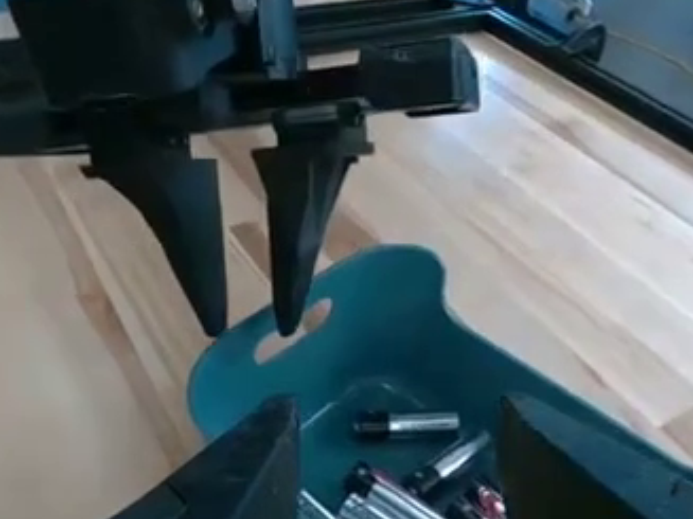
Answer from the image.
distance camera the spot at <316, 284>
[millimeters] Just the number.
295
From this vantage point, how far off is the spot at <153, 85>, in millimeters? Just the number.
182
From where the camera stands, is the spot at <651, 494> or the spot at <299, 221> closer?
spot at <651, 494>
